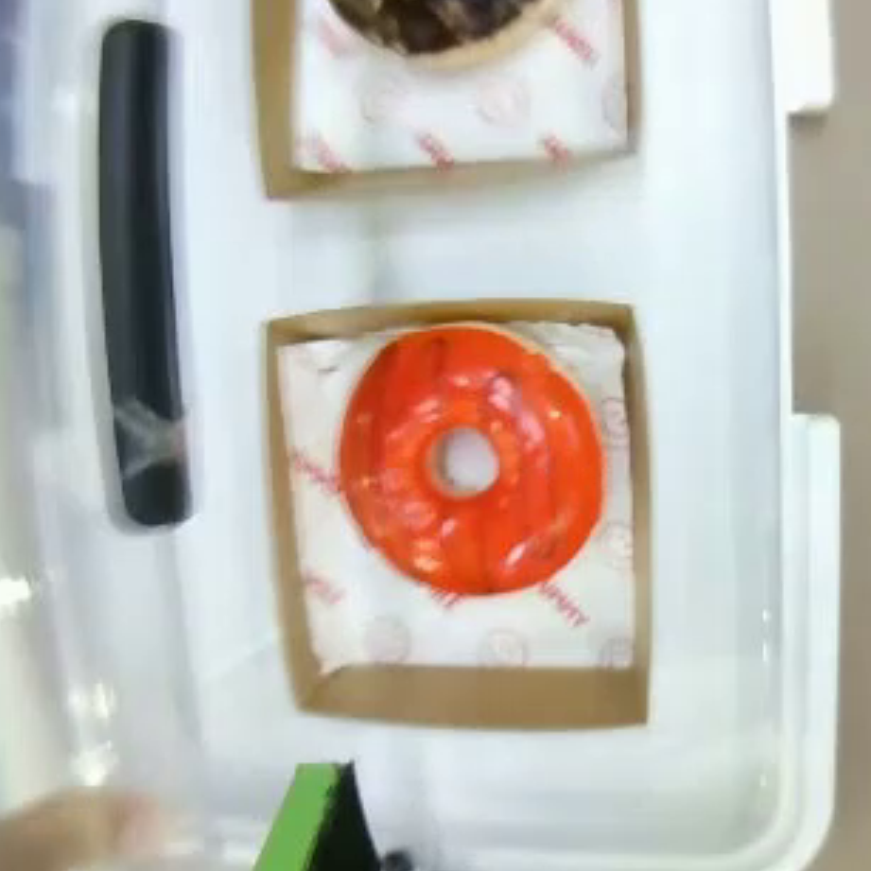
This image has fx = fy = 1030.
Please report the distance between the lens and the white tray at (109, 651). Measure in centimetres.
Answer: 39.9 cm.
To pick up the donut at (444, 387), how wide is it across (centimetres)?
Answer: 8.9 cm.
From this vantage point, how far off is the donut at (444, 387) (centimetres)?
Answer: 32.7 cm.
